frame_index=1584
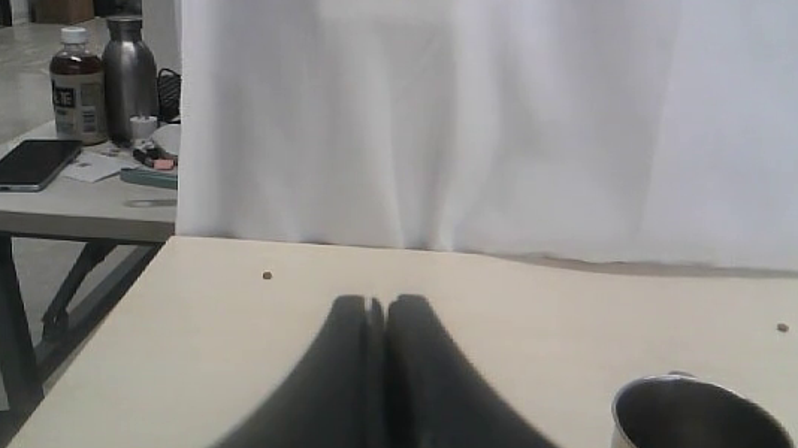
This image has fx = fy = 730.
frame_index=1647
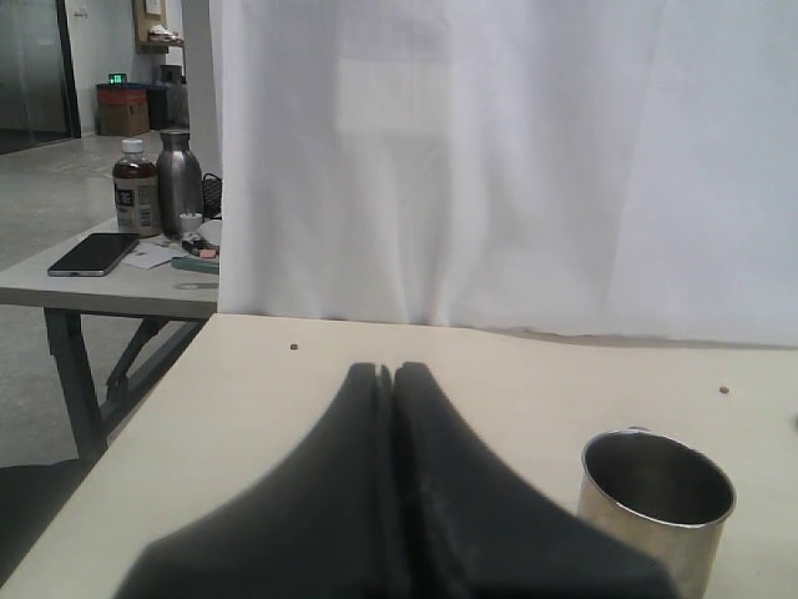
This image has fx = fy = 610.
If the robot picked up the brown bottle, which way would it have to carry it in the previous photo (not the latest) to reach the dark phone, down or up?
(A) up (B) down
B
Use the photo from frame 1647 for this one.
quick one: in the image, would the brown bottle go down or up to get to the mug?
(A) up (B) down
B
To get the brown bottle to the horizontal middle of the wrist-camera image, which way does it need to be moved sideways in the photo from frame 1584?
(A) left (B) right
B
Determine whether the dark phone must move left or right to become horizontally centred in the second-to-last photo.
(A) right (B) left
A
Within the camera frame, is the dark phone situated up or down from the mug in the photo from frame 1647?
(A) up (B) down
A
